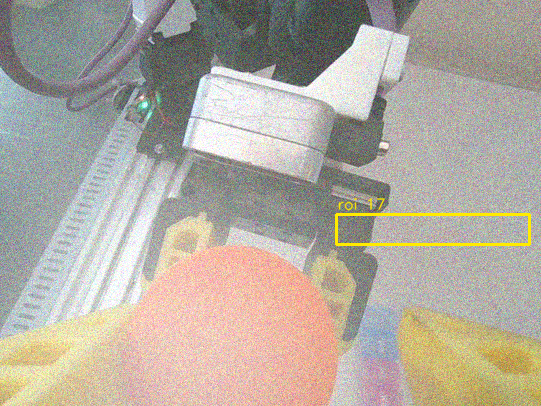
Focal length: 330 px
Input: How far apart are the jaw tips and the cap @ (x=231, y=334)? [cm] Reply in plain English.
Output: The separation between the fingertips and the cap @ (x=231, y=334) measures 2.2 cm.
